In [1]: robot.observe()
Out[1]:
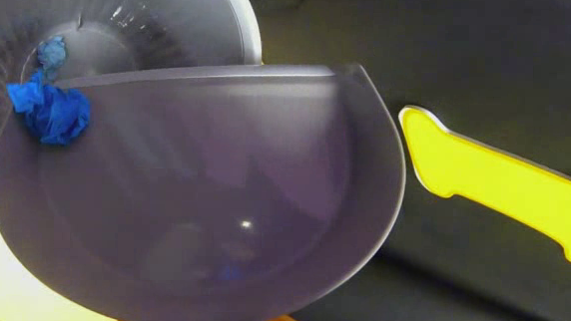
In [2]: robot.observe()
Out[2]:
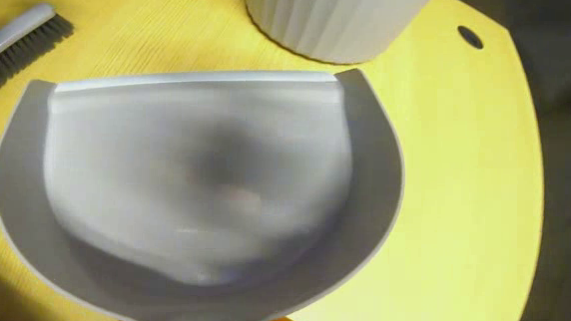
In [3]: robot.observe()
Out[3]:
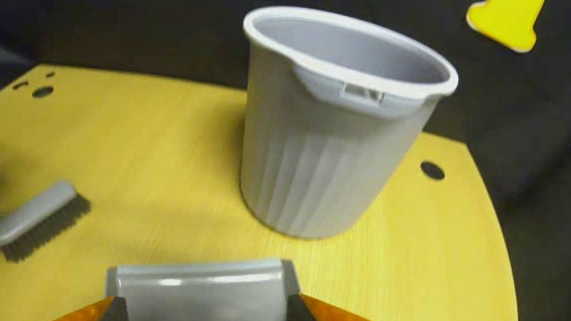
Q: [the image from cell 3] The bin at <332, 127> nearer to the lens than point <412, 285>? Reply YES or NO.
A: YES
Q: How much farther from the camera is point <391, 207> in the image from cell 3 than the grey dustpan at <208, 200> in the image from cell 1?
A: 0.283m
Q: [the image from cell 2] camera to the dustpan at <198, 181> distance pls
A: 0.166m
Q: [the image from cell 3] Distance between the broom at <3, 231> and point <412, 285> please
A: 0.478m
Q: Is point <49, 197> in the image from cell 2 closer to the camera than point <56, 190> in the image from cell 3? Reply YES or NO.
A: YES
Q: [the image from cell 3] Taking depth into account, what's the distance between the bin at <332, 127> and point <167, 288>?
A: 0.186m
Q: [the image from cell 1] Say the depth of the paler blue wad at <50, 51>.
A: 0.215m
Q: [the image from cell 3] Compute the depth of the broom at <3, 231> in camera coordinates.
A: 0.230m
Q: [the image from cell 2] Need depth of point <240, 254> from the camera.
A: 0.158m
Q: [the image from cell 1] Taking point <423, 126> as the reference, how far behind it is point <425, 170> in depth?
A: 0.056m
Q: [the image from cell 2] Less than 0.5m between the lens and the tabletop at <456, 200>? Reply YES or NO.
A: YES
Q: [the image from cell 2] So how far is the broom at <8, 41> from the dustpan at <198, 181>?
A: 0.271m
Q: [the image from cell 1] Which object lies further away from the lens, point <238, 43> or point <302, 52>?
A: point <302, 52>
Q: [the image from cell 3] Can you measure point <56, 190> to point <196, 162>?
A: 0.208m
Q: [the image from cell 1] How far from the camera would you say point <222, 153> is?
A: 0.171m
